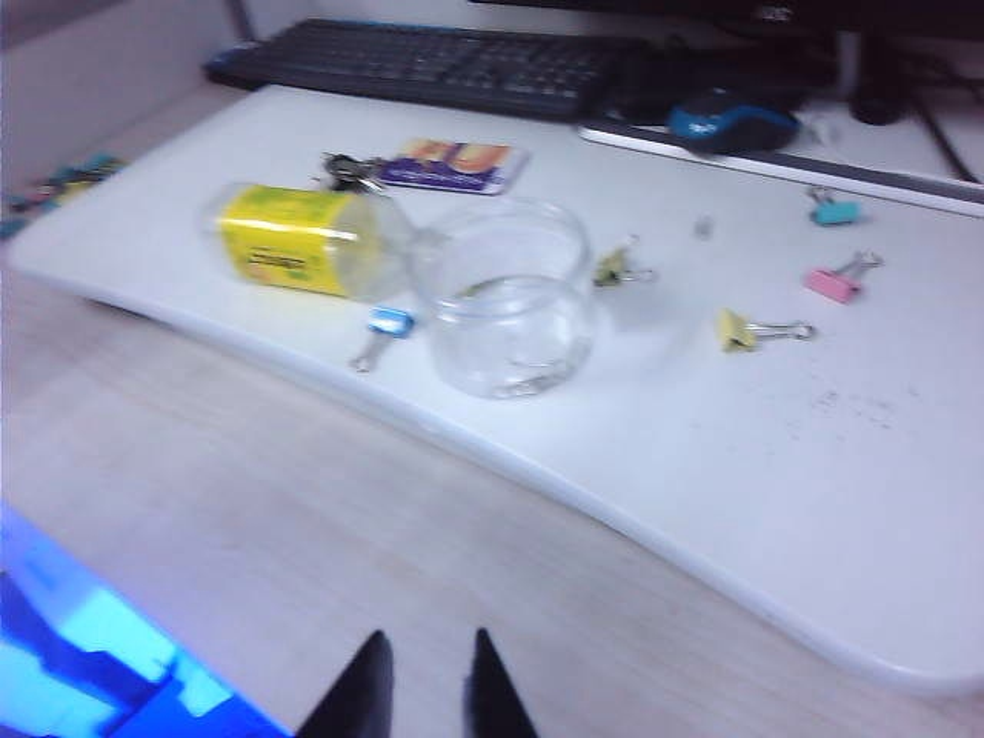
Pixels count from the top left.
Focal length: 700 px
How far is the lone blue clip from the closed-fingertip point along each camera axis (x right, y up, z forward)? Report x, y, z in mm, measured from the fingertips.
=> (-61, 64, 336)
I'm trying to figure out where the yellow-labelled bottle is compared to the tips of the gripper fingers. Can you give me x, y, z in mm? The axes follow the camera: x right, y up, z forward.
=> (-120, 118, 341)
